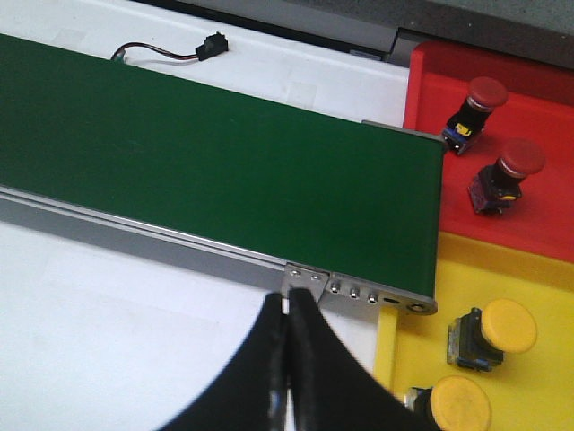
Alignment to the yellow tray at (529, 390), two components please: lateral and vertical. Roughly is fine.
=> Just 0.19 m right and 0.19 m down.
How far forward must the end effector still travel before its fingertips come level with the yellow tray at (529, 390)? Roughly is fine.
=> 0.19 m more.
how far sideways is the yellow button at (508, 325) from the tool tip
Roughly is fine.
=> Around 0.15 m right.
Forward distance along the tool axis, fingertips to the yellow button at (508, 325)? Roughly is fine.
=> That'd be 0.16 m.
